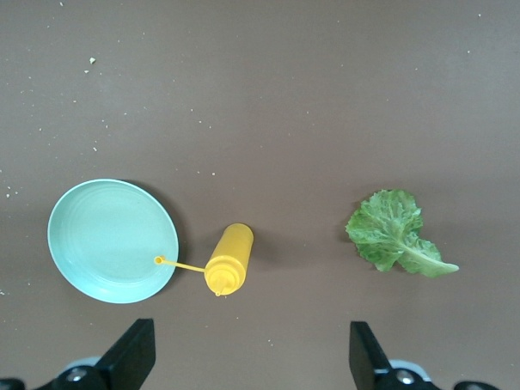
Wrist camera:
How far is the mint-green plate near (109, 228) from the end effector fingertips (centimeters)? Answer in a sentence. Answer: Measured from the fingertips, the mint-green plate near (109, 228) is 43 cm away.
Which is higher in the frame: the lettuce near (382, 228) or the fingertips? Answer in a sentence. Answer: In the frame, the lettuce near (382, 228) appears higher than the fingertips.
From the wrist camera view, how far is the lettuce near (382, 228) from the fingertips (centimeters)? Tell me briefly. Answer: Distance from the fingertips to the lettuce near (382, 228): 37 cm.
